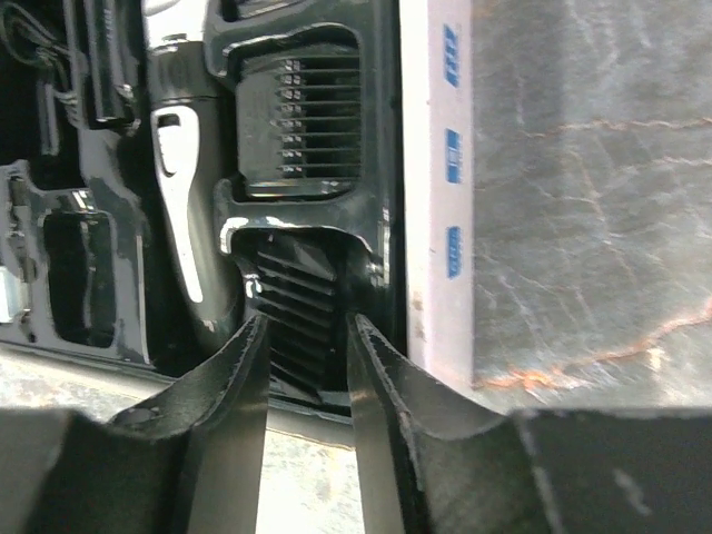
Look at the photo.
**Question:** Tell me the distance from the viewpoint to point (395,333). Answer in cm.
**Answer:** 13.9 centimetres

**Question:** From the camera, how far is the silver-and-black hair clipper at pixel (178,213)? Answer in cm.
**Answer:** 18.0 centimetres

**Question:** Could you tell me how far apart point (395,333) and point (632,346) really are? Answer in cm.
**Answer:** 8.3 centimetres

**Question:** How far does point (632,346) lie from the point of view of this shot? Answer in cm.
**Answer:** 16.4 centimetres

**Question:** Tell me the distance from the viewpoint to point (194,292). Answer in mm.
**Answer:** 189 millimetres

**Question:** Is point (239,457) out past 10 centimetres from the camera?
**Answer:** No

